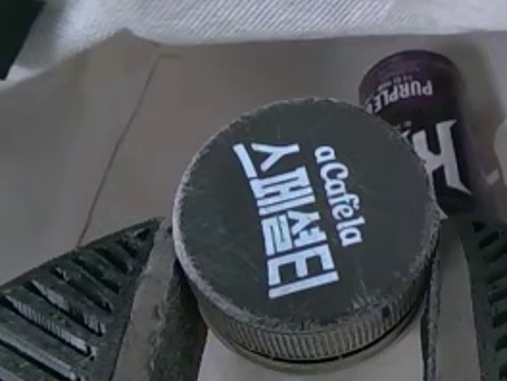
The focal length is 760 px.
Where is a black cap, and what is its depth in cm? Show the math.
Position in the image: (302, 212)
Opposite edges: (260, 111), (356, 350)
Size in pixels = √((356 - 260)² + (350 - 111)²) = 258 px
True size ≈ 3.9 cm
Depth = focal length × true size / size in pixels = 760 × 3.9 / 258 = 11.5 cm
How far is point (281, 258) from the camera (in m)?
0.103
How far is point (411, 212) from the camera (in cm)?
10.6
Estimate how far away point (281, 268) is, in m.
0.102
